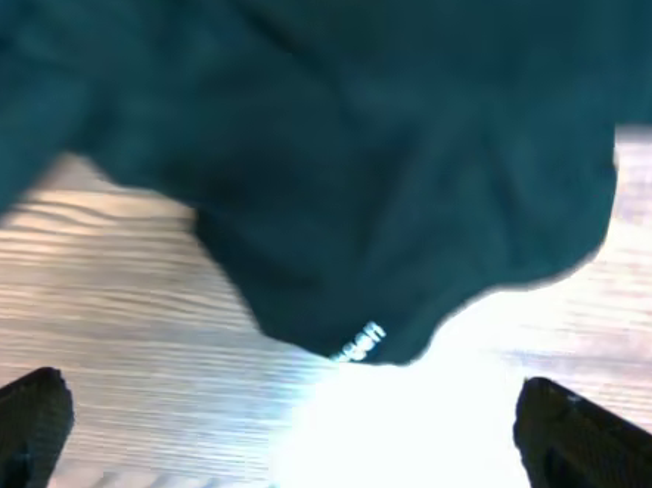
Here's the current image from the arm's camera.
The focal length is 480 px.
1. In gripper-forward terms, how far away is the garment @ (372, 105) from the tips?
Around 15.0 centimetres to go.
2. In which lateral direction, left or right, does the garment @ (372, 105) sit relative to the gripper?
Right, judging by the image.
